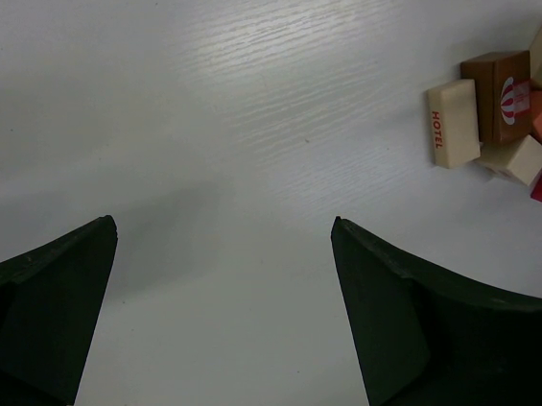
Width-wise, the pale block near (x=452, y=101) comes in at 3.2 cm.
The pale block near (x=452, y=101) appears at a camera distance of 26.2 cm.
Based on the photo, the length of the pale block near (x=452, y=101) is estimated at 6.1 cm.
